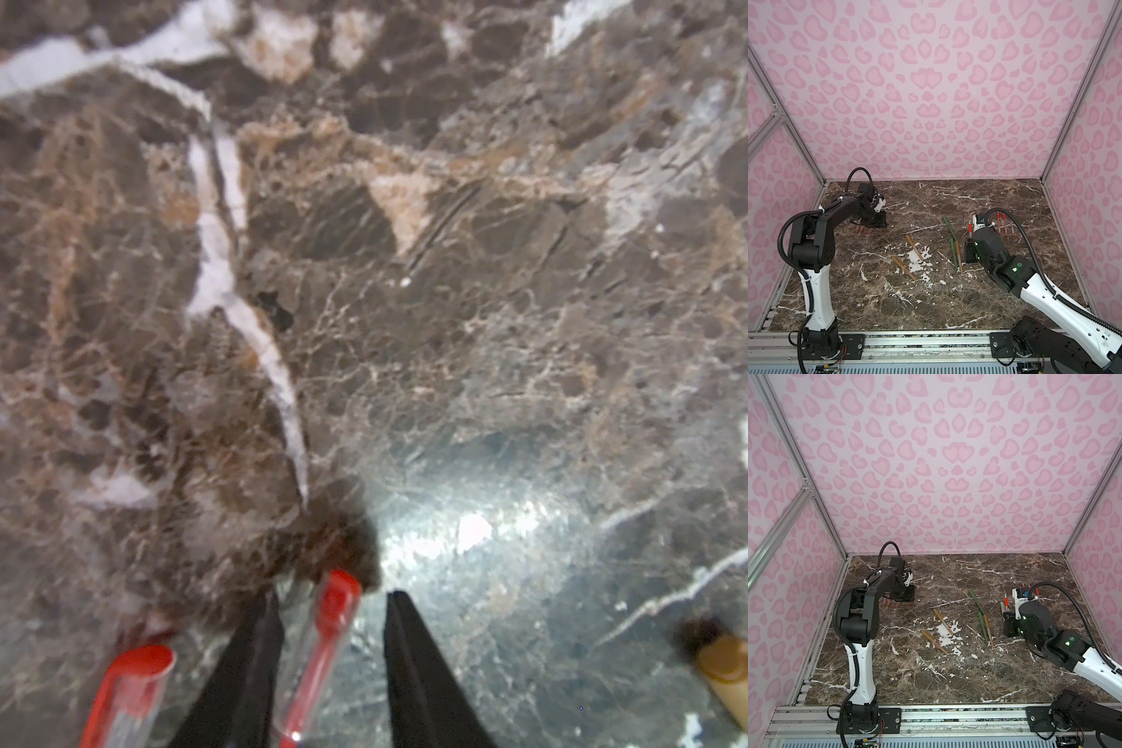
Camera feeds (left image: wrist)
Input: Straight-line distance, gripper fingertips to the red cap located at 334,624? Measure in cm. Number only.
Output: 0.4
